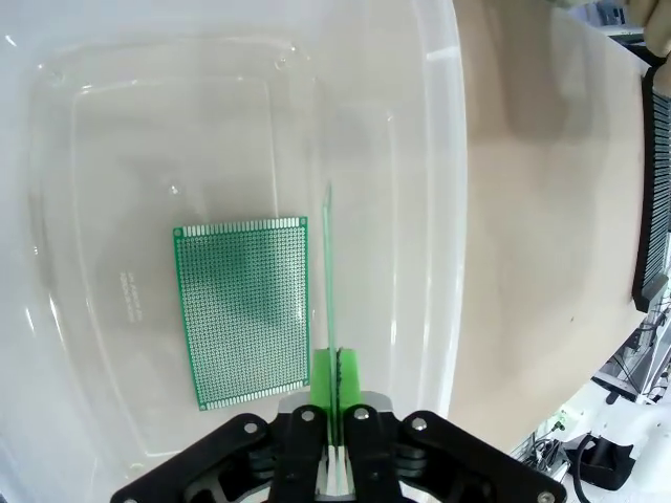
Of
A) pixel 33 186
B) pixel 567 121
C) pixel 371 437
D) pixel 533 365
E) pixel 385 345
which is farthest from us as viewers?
pixel 533 365

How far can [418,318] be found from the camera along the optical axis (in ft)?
0.98

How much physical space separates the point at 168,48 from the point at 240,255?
12.5 centimetres

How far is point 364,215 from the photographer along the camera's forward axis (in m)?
0.25

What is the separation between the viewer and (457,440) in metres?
0.09

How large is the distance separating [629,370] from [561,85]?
191.4 centimetres

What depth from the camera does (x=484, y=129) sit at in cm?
29.0

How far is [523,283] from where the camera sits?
36.5cm

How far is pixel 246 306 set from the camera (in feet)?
0.73

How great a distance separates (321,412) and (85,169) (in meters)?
0.17

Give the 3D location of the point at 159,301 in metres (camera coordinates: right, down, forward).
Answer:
(-0.100, 0.026, 0.198)

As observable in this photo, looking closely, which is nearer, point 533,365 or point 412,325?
point 412,325

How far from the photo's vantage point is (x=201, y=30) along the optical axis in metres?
0.17

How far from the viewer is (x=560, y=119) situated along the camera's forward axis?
0.34 m

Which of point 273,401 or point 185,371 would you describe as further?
point 273,401

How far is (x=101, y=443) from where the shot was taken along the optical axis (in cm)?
19.2

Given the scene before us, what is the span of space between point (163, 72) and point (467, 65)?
228mm

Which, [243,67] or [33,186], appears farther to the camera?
[243,67]

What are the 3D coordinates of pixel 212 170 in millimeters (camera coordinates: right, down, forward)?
(-68, -47, 197)

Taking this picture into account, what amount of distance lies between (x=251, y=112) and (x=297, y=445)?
0.572ft

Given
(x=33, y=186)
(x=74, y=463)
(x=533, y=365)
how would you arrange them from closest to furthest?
(x=33, y=186)
(x=74, y=463)
(x=533, y=365)

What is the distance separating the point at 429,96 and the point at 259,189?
11.1 cm

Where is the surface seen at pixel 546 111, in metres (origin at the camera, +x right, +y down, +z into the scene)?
(0.218, -0.149, 0.330)
